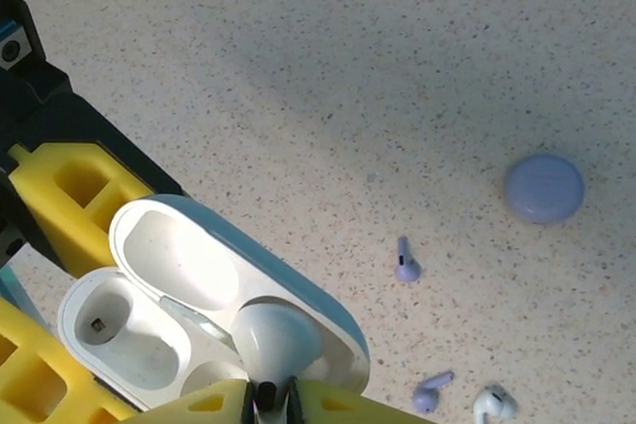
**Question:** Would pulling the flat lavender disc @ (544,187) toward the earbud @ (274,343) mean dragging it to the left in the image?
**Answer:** Yes.

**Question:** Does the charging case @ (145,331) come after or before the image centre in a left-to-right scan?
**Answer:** Before.

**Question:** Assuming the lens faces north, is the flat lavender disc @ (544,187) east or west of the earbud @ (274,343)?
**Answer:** East.

